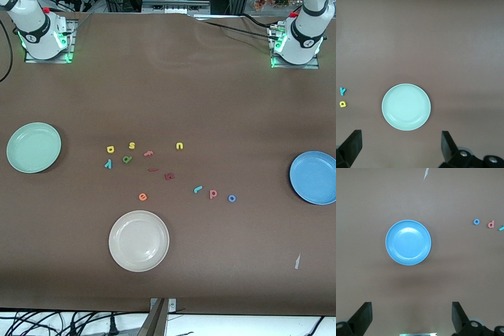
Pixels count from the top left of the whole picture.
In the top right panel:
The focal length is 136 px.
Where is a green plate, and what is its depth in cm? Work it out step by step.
Position in the image: (406, 107)
Endpoints: (381, 107), (431, 107)
Span in the image = 431 − 381 = 50 px
Real span ≈ 19.9 cm
Depth = focal length × real span / span in the image = 136 × 19.9 / 50 = 54.1 cm
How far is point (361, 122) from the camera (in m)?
0.593
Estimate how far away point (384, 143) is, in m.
0.603
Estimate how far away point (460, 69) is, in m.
0.536
